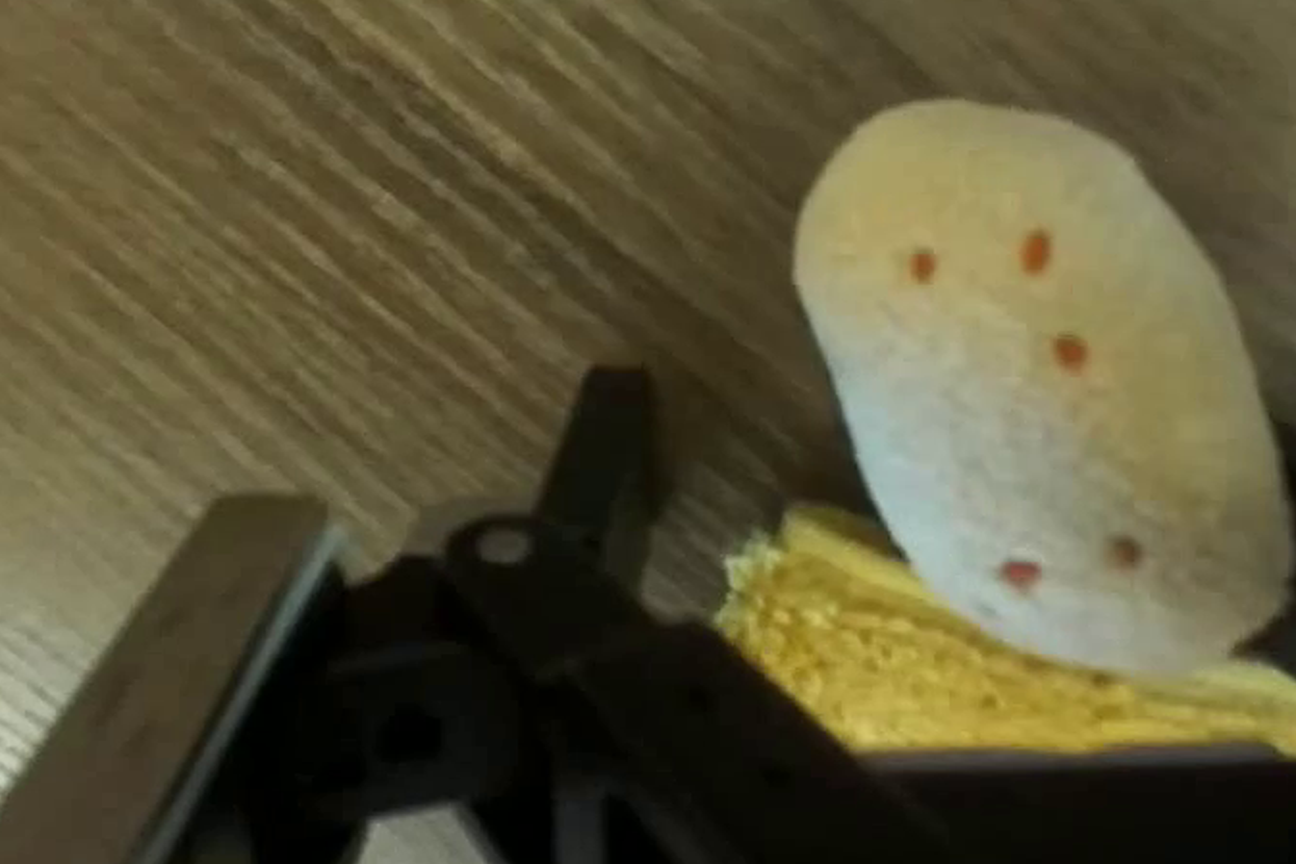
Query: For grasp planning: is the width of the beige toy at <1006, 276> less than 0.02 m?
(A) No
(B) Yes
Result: A
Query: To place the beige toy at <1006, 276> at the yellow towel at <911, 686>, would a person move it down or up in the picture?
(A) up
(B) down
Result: B
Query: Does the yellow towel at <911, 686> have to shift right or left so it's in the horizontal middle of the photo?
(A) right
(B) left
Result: B
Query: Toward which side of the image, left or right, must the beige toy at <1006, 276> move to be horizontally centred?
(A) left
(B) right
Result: A
